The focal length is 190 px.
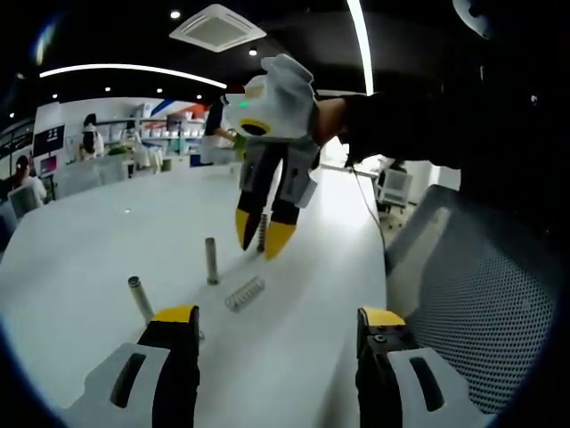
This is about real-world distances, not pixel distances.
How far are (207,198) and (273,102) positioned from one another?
48.2cm

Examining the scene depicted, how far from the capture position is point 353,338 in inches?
6.12

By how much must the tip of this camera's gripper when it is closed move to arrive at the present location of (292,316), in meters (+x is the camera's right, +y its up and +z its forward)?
(0.007, -0.042, 0.065)

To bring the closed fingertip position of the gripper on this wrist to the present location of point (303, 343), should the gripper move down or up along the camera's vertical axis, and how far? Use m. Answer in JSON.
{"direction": "down", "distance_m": 0.056}

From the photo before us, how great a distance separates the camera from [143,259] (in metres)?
0.228

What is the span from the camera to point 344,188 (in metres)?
0.993

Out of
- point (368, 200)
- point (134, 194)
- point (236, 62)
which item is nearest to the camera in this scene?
point (134, 194)

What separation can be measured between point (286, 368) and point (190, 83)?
17.264 ft

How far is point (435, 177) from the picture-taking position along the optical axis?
9.706ft

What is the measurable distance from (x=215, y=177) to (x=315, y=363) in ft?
2.995

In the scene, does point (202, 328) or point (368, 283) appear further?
point (368, 283)

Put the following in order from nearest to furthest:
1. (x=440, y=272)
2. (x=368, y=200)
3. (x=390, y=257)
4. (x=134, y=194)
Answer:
(x=440, y=272) < (x=390, y=257) < (x=134, y=194) < (x=368, y=200)

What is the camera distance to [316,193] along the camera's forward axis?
767 mm

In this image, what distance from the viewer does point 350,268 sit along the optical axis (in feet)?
0.910

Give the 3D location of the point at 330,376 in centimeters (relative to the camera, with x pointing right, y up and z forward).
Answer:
(4.1, -13.1, 11.5)

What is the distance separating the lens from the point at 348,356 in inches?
5.32

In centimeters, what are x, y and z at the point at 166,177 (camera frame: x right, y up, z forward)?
(-60.8, 22.9, 83.6)

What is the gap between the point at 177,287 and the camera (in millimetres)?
194

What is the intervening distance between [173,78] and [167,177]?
412.4 cm

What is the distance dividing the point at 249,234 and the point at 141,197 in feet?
1.744

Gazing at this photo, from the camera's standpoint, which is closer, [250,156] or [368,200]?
[250,156]

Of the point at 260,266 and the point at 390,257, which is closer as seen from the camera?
the point at 260,266

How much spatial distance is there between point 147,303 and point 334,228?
388 millimetres

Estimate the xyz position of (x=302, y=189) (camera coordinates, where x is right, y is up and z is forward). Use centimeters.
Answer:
(2.0, 3.2, 18.3)

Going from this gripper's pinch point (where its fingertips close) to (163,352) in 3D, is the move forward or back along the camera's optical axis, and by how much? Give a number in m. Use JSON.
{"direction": "back", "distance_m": 0.063}

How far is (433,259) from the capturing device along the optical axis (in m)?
0.200

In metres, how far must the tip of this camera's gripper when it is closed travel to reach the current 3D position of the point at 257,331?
0.069
